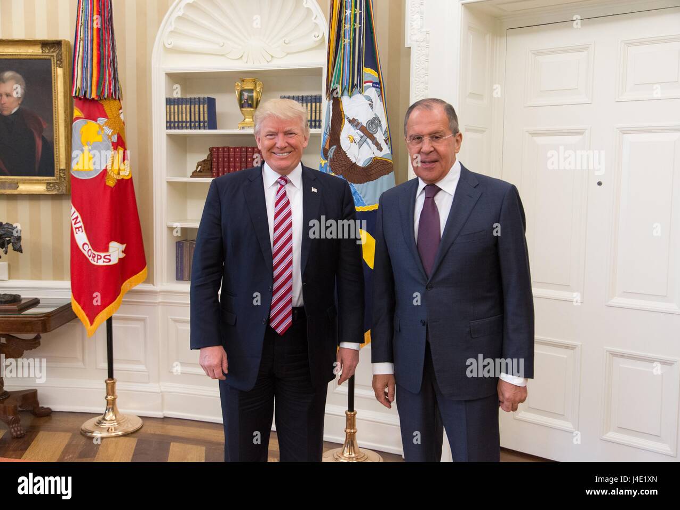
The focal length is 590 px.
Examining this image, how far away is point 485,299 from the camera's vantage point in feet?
6.16

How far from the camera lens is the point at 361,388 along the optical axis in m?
3.62

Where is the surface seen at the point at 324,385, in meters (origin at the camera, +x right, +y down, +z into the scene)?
(-0.06, 0.48, 2.17)

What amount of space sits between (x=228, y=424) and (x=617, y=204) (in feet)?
6.99

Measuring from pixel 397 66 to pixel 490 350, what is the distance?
205 centimetres

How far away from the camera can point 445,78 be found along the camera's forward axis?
3055mm

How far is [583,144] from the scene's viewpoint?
9.94 feet

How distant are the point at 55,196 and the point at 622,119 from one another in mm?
3453

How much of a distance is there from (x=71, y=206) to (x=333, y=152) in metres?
1.73

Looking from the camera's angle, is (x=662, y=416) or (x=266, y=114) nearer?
(x=266, y=114)

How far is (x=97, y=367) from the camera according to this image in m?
4.03

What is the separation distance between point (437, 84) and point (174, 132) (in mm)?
1705

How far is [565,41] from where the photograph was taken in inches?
120

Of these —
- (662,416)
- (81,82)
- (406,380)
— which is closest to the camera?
(406,380)

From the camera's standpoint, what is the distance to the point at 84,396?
4012 millimetres

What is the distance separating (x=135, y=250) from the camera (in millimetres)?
3706

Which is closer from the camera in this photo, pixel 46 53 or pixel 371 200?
pixel 371 200

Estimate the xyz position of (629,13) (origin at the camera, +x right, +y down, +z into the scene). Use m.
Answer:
(1.39, -1.16, 2.84)

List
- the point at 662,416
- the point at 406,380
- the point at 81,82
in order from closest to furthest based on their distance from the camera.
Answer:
1. the point at 406,380
2. the point at 662,416
3. the point at 81,82

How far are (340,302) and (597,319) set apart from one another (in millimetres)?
1553

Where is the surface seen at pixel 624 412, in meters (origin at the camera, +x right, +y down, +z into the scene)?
(1.42, 0.78, 2.96)

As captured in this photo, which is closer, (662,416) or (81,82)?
(662,416)

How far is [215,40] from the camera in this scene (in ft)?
12.5
